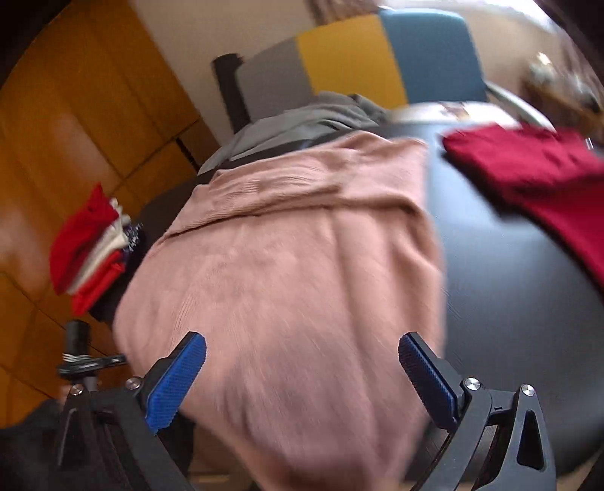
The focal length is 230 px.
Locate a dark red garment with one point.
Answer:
(536, 178)

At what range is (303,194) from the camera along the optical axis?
0.961ft

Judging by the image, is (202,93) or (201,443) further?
(202,93)

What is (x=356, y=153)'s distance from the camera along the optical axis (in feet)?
1.045

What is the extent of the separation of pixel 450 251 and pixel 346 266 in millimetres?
103

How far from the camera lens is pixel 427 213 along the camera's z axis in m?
0.211

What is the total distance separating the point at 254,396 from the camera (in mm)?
166

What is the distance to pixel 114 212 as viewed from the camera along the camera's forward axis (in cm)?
42.3

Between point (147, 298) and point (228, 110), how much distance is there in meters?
1.207

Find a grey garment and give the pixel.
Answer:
(302,121)

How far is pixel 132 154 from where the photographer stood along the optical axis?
0.925 metres

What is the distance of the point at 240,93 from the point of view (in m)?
0.961

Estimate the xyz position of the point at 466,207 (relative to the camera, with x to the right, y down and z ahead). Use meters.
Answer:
(0.183, -0.062, 0.209)

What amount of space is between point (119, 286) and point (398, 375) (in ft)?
1.909

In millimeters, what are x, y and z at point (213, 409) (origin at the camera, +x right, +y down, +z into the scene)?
(-80, 133, 168)

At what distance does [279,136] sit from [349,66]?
17.29 inches

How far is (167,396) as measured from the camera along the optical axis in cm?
6.6

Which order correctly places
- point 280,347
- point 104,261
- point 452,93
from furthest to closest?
point 452,93, point 104,261, point 280,347

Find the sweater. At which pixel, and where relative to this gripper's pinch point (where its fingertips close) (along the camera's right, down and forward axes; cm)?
(295, 264), offset (-0.9, -3.4, 11.3)

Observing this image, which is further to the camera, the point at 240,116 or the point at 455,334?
the point at 240,116
